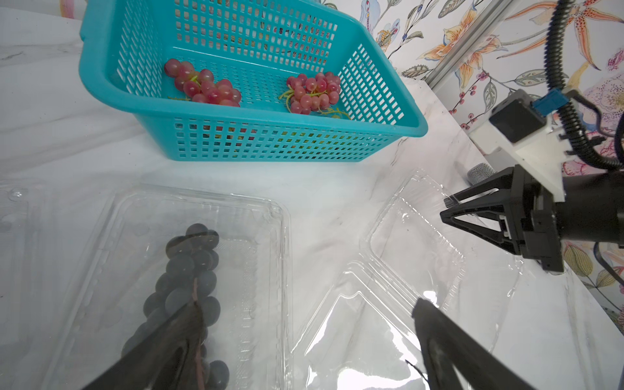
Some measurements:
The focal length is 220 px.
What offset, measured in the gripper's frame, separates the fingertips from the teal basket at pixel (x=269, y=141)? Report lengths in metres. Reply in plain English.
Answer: Expressed in the hand's own frame, the displacement to the teal basket at pixel (x=269, y=141) is 0.043 m to the left, 0.024 m up and 0.173 m forward.
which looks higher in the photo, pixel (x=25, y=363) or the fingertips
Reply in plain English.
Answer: In the photo, the fingertips appear higher than pixel (x=25, y=363).
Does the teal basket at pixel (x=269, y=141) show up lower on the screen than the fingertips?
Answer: No.
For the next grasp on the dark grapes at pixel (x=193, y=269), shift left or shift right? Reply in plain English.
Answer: Aligning the TCP with the dark grapes at pixel (x=193, y=269) requires a shift to the left.
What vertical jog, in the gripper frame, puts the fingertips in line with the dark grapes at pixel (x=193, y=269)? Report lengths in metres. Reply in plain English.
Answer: The up/down move of the end effector in its own frame that lines it up with the dark grapes at pixel (x=193, y=269) is 0.035 m down.
